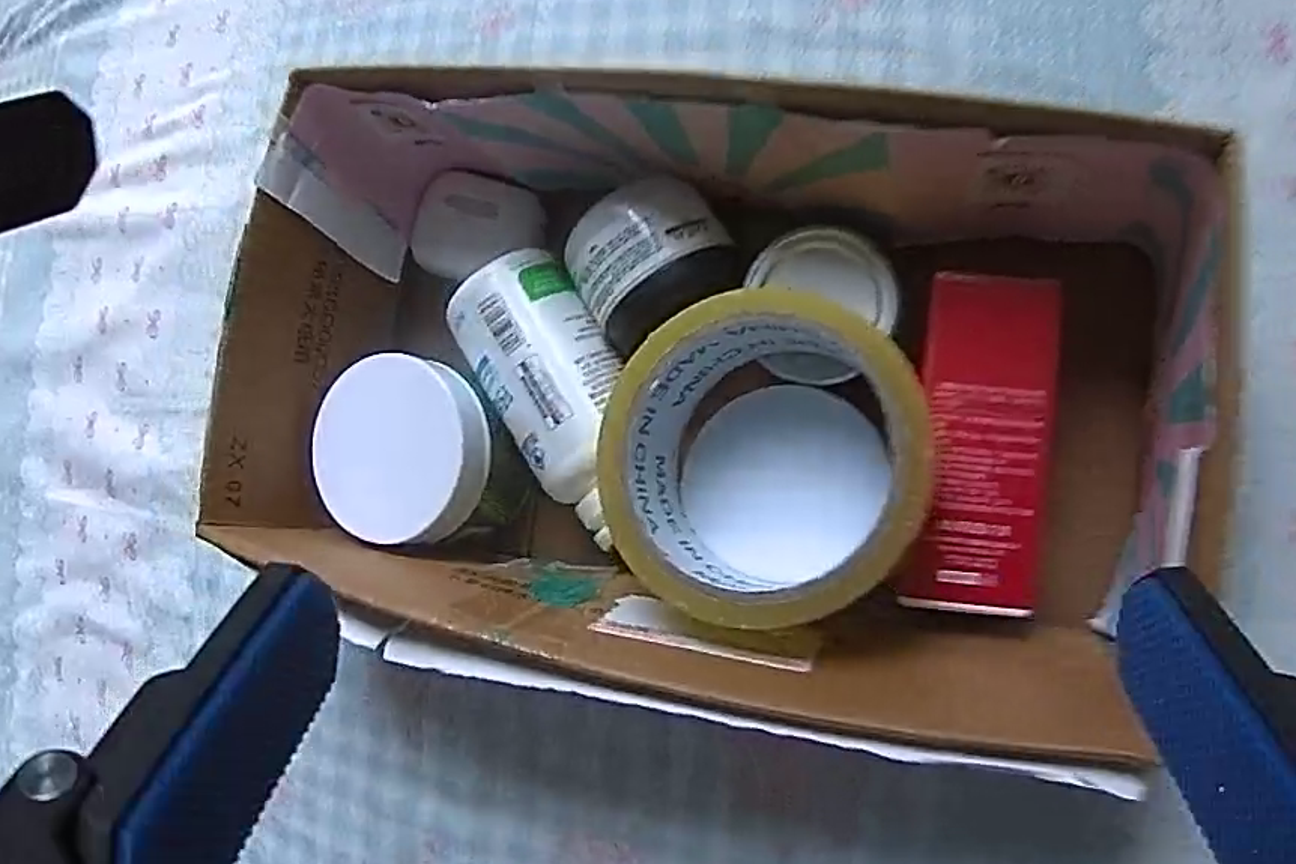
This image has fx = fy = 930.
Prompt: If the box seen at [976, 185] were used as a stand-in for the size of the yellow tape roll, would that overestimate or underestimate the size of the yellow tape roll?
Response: Overestimate.

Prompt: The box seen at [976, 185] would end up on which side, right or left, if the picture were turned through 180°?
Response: Left.

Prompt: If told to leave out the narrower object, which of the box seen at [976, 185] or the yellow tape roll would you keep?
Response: The box.

